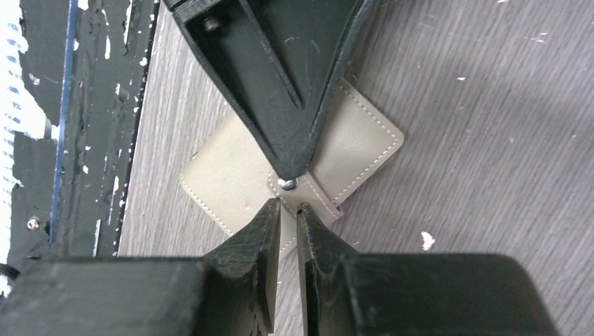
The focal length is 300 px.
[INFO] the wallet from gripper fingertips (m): 0.037
